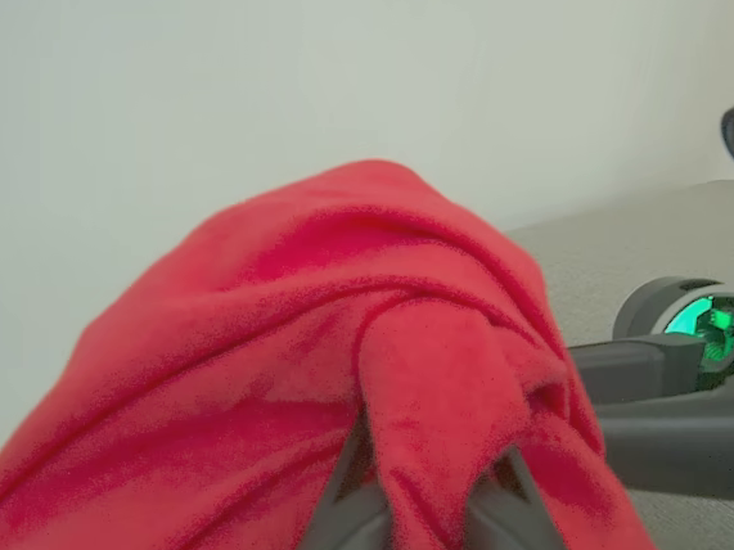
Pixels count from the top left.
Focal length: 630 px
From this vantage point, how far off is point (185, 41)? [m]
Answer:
~0.500 m
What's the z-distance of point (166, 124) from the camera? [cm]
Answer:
~51.6 cm
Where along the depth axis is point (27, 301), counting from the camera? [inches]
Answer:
~19.7 in
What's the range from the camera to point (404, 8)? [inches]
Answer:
~24.4 in
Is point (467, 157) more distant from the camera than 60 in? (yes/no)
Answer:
no
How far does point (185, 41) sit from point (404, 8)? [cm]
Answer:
~22.4 cm
